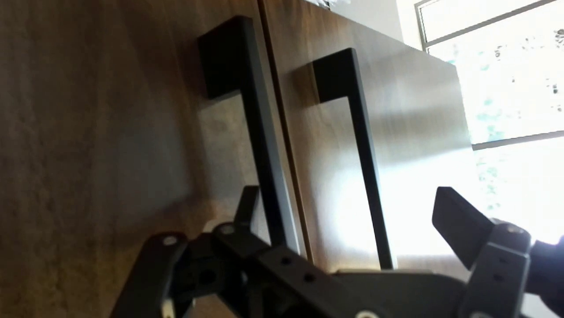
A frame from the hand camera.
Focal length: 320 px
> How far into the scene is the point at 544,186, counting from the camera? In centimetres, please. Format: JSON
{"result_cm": 230.5}
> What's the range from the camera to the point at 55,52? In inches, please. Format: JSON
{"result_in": 4.6}
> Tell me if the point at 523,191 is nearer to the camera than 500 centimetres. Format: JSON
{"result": true}
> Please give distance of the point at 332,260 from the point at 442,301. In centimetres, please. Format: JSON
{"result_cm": 15.1}
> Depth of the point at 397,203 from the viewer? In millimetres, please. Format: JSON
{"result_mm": 334}
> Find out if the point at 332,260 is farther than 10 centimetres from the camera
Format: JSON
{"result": true}
